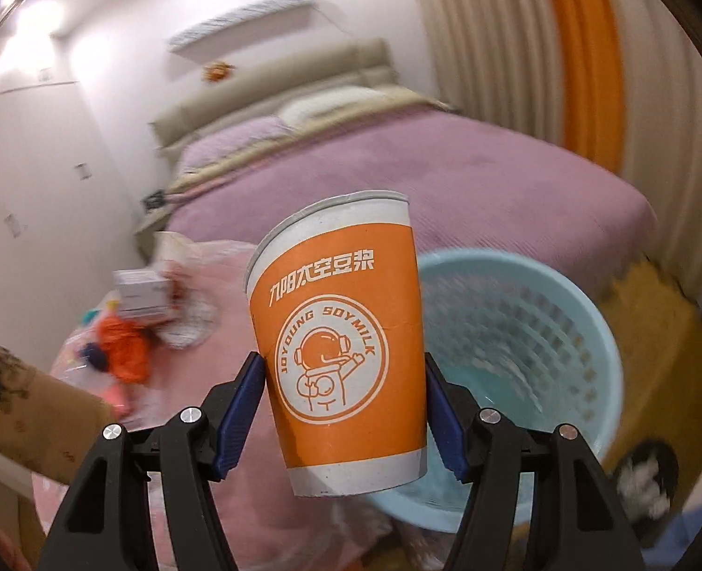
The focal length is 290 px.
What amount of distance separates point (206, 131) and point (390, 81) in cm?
142.4

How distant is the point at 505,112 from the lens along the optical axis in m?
1.500

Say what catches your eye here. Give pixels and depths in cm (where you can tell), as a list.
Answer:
- dark slipper (642,476)
- light blue perforated basket (540,341): 27.4 cm

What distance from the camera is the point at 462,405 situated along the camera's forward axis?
8.3 cm

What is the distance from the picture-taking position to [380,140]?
1.245m

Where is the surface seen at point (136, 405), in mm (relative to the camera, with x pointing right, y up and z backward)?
(-234, -131, -229)

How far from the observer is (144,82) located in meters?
1.336

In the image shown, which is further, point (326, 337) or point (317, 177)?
point (317, 177)

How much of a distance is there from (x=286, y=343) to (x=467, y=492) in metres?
0.309

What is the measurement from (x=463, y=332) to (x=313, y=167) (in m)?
1.020

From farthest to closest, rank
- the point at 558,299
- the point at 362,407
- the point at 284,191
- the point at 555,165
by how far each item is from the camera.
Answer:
the point at 284,191 → the point at 555,165 → the point at 558,299 → the point at 362,407

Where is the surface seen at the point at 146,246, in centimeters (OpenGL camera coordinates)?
(-155.9, 30.4, -179.3)

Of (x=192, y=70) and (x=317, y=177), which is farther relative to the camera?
(x=192, y=70)

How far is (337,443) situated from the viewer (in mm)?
88

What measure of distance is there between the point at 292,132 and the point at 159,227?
1.221m

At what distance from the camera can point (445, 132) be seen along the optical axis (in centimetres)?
116.9

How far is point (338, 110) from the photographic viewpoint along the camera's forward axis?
4.766ft

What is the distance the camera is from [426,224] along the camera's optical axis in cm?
64.7
